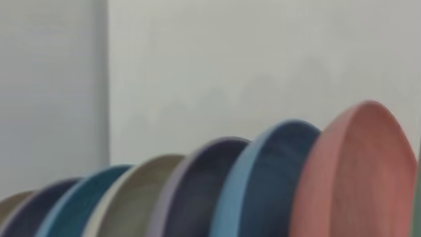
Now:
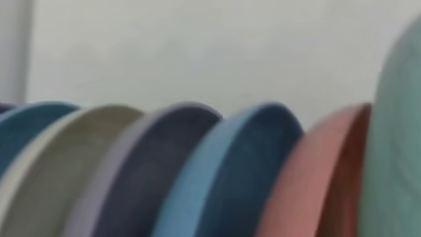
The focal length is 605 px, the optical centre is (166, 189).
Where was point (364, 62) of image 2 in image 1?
[408, 64]
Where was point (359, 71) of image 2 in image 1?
[405, 73]
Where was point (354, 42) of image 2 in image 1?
[395, 47]
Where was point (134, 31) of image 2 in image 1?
[191, 73]
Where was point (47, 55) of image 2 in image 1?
[118, 108]
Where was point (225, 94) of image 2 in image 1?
[282, 115]
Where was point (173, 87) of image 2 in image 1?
[234, 117]
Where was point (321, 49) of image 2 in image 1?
[365, 58]
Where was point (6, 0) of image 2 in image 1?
[76, 68]
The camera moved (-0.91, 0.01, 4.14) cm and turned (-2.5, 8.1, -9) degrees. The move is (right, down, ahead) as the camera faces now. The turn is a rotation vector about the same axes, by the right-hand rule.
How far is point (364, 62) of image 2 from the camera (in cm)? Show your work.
Match in image 1: (408, 64)
Lens distortion: small
With the camera's turn undone = (408, 64) rotated by (2.5, -8.1, 9) degrees = (333, 74)
Shift in x = 333 - 364 = -31 px
Pixels from centre = 333 - 166 = 167 px
Depth = (focal length · move right - pixels from centre · move ahead) / shift = (605 · (-0.91) - 167 · 4.14) / (-31) = (-550.55 - 691.38) / (-31) = -1241.93 / (-31) = 40.1 cm
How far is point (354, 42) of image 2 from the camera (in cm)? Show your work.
Match in image 1: (395, 47)
Lens distortion: small
With the camera's turn undone = (395, 47) rotated by (2.5, -8.1, 9) degrees = (324, 56)
Shift in x = 324 - 354 = -30 px
Pixels from centre = 324 - 166 = 158 px
Depth = (focal length · move right - pixels from centre · move ahead) / shift = (605 · (-0.91) - 158 · 4.14) / (-30) = (-550.55 - 654.12) / (-30) = -1204.67 / (-30) = 40.2 cm
